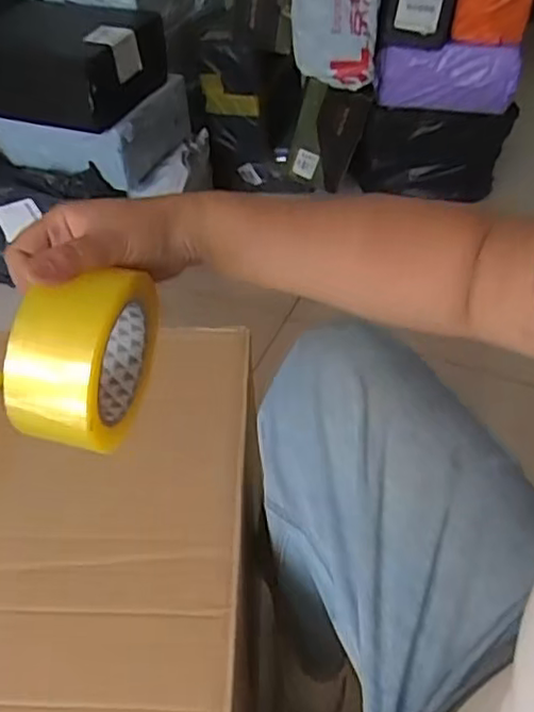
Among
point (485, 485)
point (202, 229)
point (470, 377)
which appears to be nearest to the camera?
point (202, 229)

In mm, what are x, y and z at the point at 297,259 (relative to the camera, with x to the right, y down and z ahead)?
(20, -64, 447)

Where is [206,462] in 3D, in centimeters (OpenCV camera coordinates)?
(-6.2, 11.0, 69.0)

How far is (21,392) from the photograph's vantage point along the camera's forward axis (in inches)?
15.17

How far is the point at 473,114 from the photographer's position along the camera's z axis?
4.581 feet

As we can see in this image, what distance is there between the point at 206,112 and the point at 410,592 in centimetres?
123.7

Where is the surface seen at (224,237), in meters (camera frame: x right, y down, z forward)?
(-0.027, -0.076, 0.429)

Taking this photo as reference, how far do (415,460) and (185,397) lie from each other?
1.053 feet

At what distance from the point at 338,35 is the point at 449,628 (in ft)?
3.652

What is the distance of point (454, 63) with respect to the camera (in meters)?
1.315

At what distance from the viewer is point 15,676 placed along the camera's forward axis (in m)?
0.538

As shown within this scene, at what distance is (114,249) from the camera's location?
0.400 m

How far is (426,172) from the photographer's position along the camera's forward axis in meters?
1.554

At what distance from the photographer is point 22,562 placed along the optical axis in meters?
0.607

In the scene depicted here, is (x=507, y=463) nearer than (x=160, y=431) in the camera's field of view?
Yes

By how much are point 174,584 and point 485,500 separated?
27.4cm

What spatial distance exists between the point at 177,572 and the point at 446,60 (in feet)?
3.713

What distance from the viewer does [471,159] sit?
151.5cm

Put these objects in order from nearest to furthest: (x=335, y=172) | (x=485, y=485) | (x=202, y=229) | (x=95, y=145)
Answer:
(x=202, y=229) → (x=485, y=485) → (x=95, y=145) → (x=335, y=172)

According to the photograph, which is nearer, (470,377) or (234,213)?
(234,213)

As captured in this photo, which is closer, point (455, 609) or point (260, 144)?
point (455, 609)

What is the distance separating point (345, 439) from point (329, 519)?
0.066m

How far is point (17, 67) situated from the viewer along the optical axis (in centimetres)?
118.6
